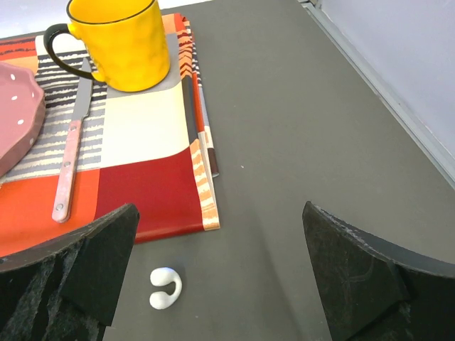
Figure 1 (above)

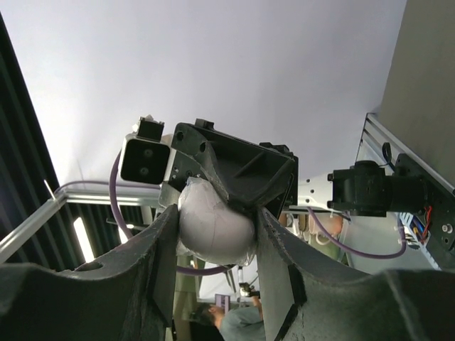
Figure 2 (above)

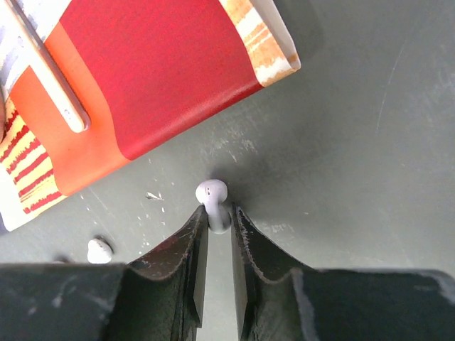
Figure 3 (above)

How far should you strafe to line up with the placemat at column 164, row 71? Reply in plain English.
That's 2.4 cm to the left.
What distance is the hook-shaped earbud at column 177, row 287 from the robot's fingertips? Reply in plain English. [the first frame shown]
The gap is 8.8 cm.
